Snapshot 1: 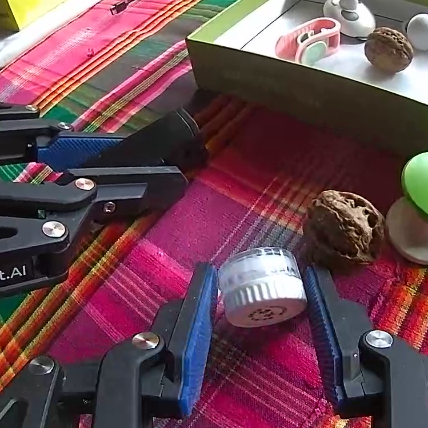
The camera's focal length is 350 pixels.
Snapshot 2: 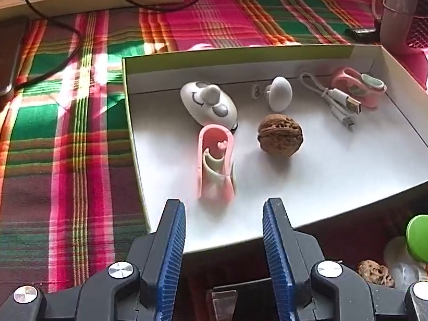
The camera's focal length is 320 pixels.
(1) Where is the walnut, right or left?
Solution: Right.
